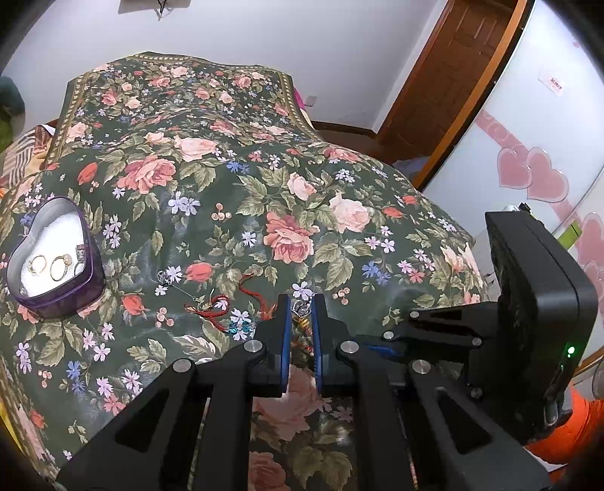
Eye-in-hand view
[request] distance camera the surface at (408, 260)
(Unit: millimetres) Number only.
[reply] 193
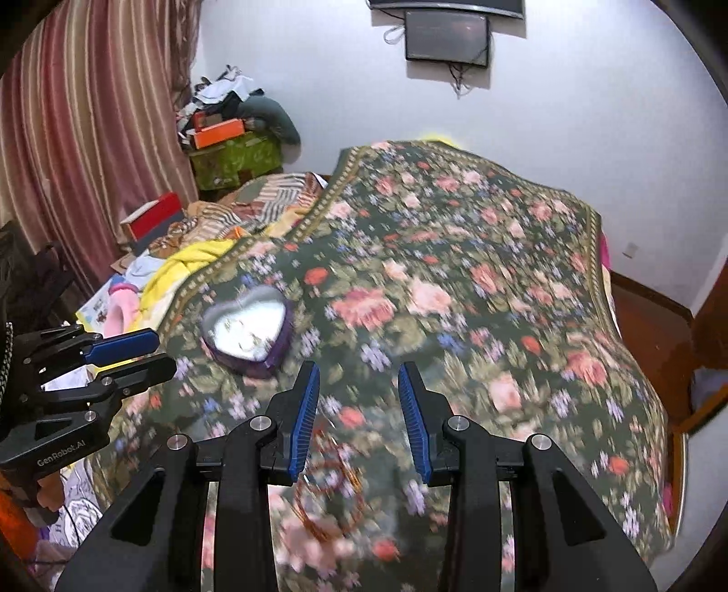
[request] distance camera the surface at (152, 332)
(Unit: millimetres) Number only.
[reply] 158
